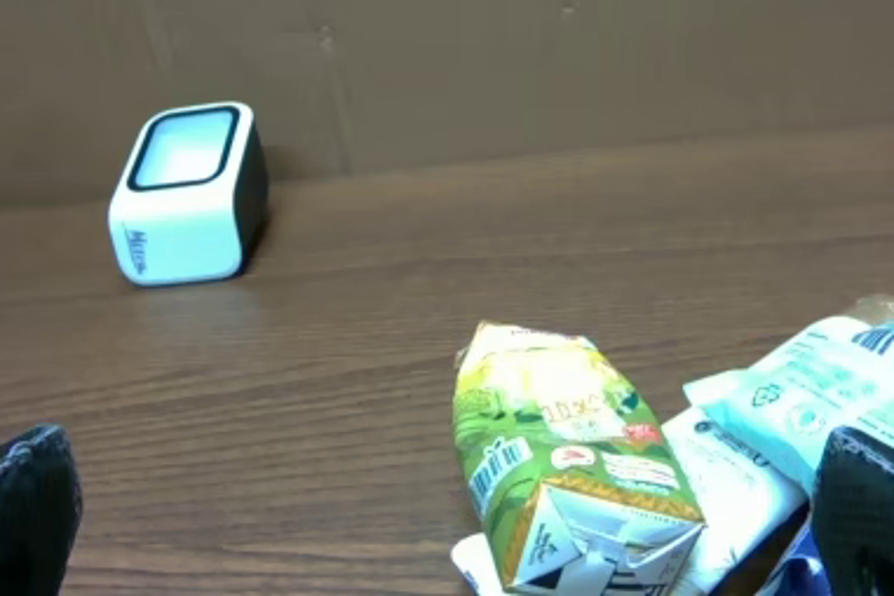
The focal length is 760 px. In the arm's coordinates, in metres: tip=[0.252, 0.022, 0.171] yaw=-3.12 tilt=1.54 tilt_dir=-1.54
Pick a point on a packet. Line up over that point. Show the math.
Packet: pixel (585, 508)
Spot straight below the gripper: below the picture
Gap right in the picture ~ 0.025 m
Gap up in the picture ~ 0.093 m
Picture right, in the arm's axes = (cos(yaw), sin(yaw)) = (cos(-3.12), sin(-3.12)) = (-1.000, -0.022)
Picture up, in the arm's axes = (-sin(yaw), cos(yaw)) = (0.022, -1.000)
Move = gap right * picture right + gap up * picture up = 0.025 * (-1.000, -0.022) + 0.093 * (0.022, -1.000) = (-0.023, -0.094) m
Target = tip + move = (0.252, 0.022) + (-0.023, -0.094) = (0.229, -0.072) m
Length of the move = sqrt((-0.023)**2 + (-0.094)**2) = 0.097 m
Lined up before moving (within 0.02 m)? 0.097 >= 0.02, so no
